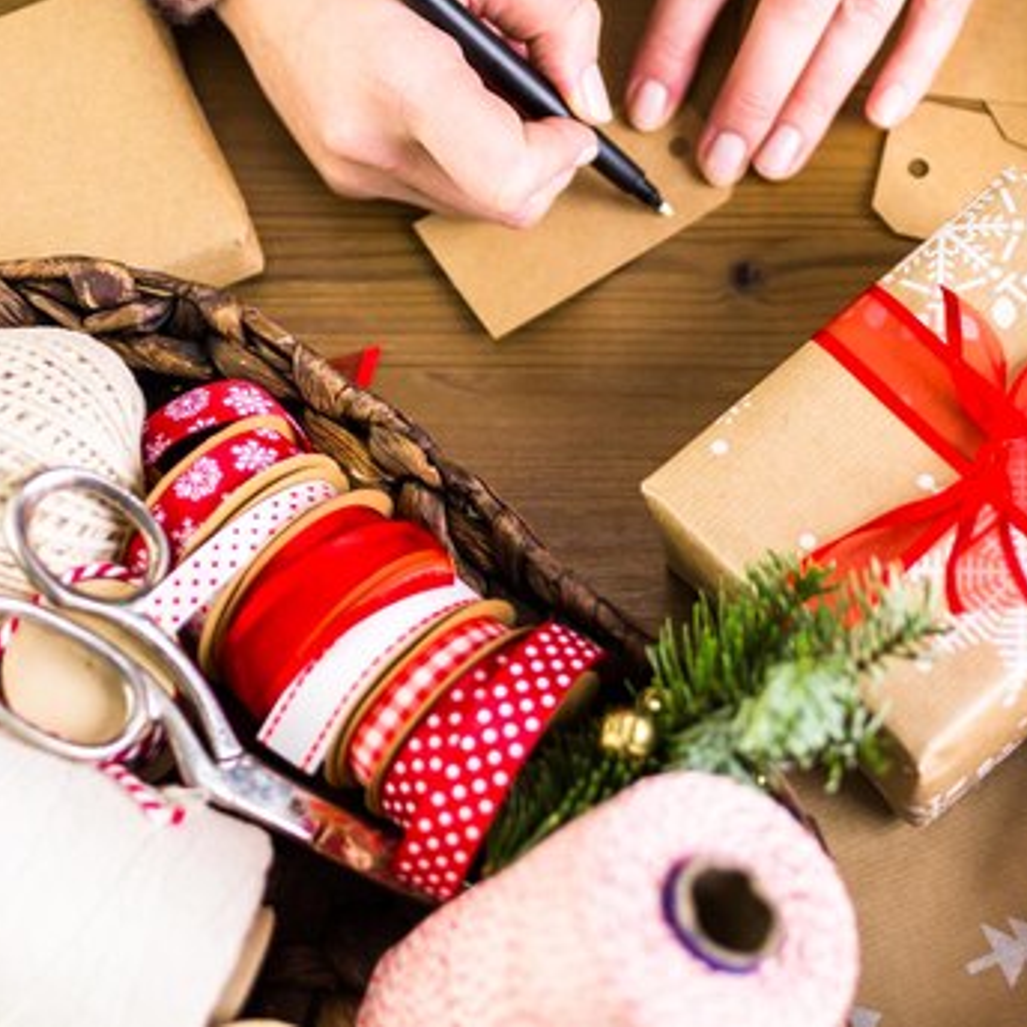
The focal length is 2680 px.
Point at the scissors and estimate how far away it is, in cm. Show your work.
Pixel: (150, 697)
Edges: (7, 541), (419, 894)
Size in the image = sqrt((419 - 7)^2 + (894 - 541)^2) = 543 px
Physical size ≈ 12.8 cm
Depth = focal length * physical size / size in the image = 2680 * 12.8 / 543 = 63.2 cm
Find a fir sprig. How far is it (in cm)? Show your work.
Pixel: (735, 697)
Edges: (491, 834), (926, 601)
Size in the image = sqrt((926 - 491)^2 + (834 - 601)^2) = 493 px
Physical size ≈ 11.0 cm
Depth = focal length * physical size / size in the image = 2680 * 11.0 / 493 = 59.8 cm
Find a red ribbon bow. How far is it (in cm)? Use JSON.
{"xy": [1010, 452], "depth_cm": 70.8}
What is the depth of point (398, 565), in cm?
65.0
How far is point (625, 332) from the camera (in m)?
0.791
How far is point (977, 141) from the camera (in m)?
0.808
